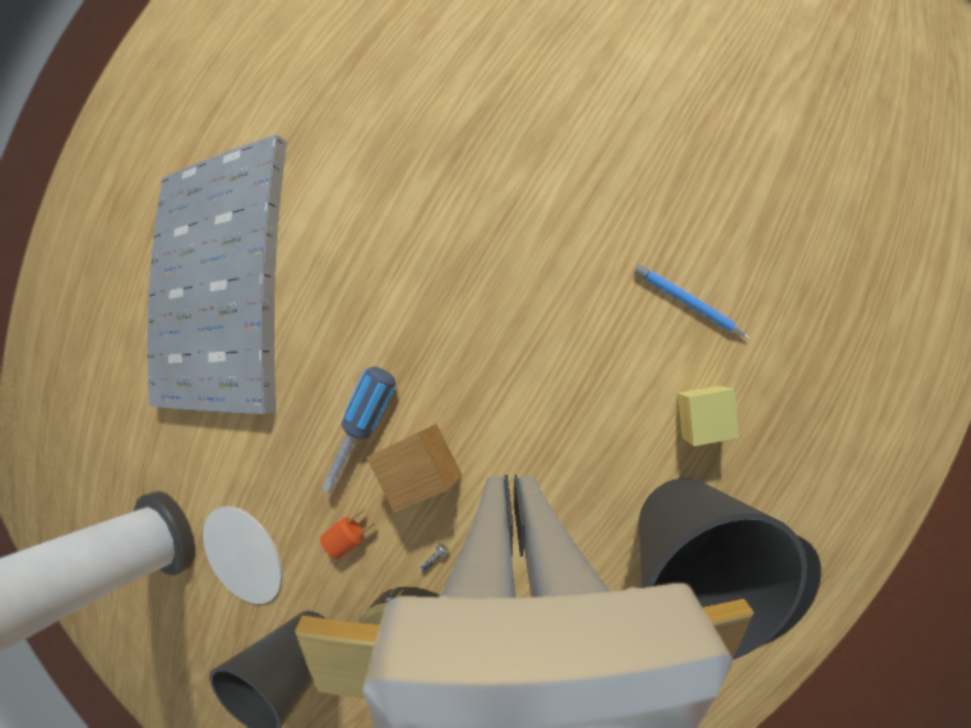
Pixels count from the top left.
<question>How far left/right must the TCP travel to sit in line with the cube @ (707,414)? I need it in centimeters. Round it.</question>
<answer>Right 12 centimeters.</answer>
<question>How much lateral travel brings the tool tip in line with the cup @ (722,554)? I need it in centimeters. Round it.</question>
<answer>Right 14 centimeters.</answer>
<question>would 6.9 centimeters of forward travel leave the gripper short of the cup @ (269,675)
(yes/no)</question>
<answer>No.</answer>
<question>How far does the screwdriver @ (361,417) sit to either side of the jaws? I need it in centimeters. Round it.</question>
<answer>Left 9 centimeters.</answer>
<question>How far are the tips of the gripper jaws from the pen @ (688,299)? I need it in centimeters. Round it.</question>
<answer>Roughly 18 centimeters.</answer>
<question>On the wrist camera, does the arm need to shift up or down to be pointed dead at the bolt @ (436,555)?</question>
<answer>Down.</answer>
